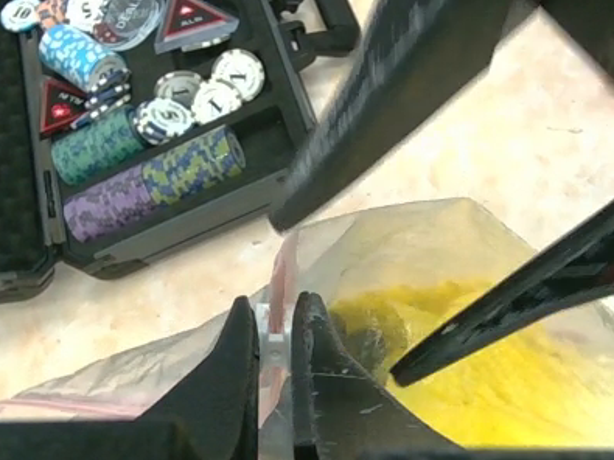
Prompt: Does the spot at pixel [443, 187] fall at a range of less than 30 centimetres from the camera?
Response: no

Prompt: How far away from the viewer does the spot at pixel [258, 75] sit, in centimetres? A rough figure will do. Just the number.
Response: 50

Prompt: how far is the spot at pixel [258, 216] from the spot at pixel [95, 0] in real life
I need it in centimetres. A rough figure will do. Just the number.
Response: 24

